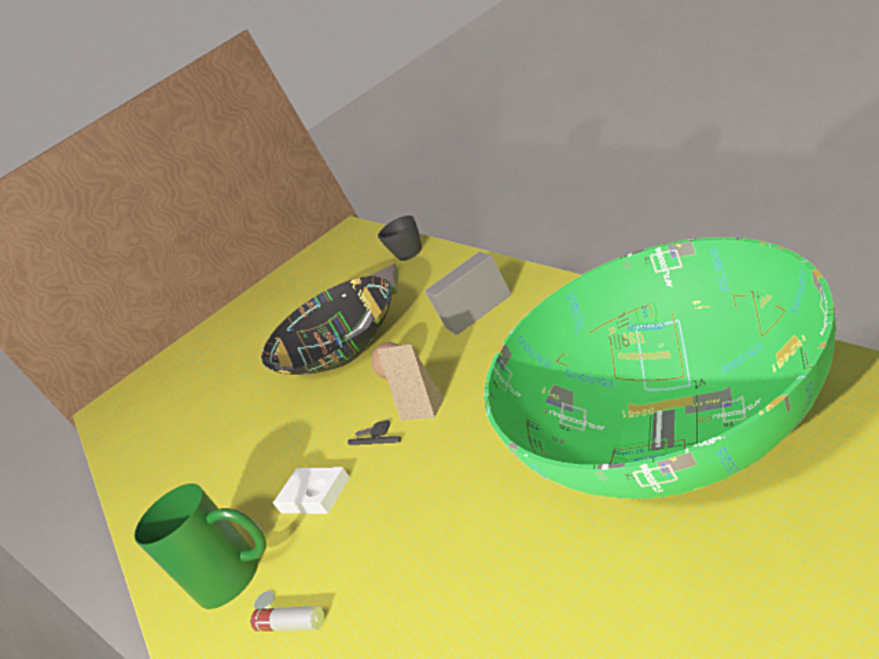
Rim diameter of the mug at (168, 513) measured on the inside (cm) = 6.8
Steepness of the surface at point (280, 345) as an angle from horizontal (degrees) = 46
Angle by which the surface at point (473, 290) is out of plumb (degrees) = 0
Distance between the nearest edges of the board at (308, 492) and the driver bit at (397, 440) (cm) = 4.3
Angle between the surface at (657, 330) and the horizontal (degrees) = 43
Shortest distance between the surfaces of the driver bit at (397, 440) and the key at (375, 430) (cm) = 0.5
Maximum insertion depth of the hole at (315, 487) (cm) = 0.9
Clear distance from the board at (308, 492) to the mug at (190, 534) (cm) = 4.6
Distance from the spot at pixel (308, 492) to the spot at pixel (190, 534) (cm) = 13.0
